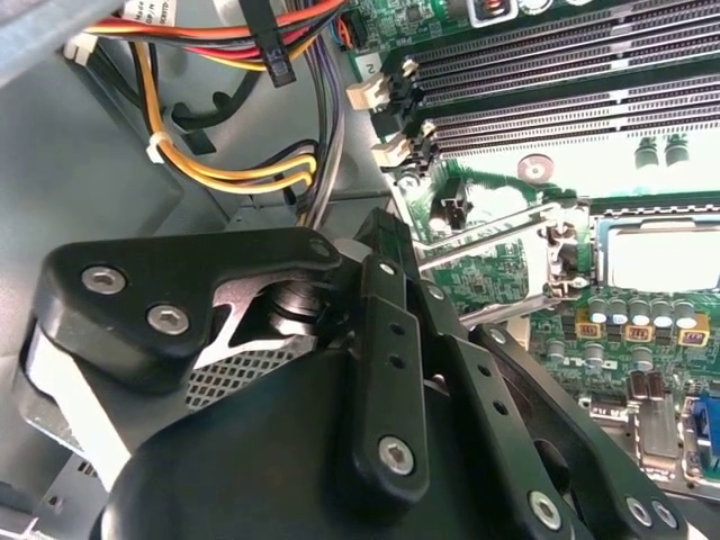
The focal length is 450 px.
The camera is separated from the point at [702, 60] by 11 cm.
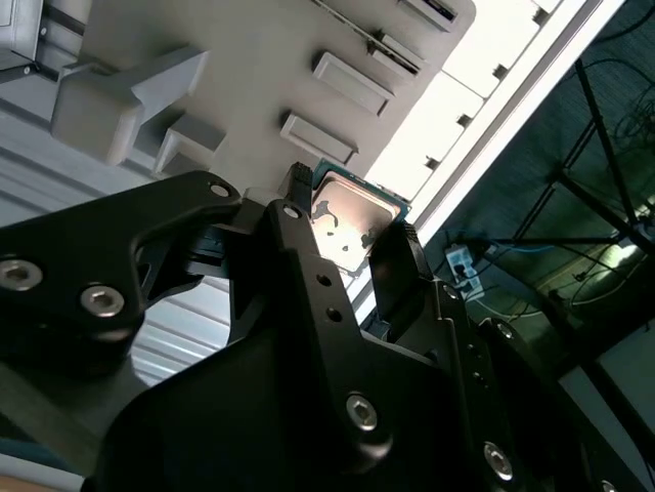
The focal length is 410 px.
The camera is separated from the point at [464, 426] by 7 cm.
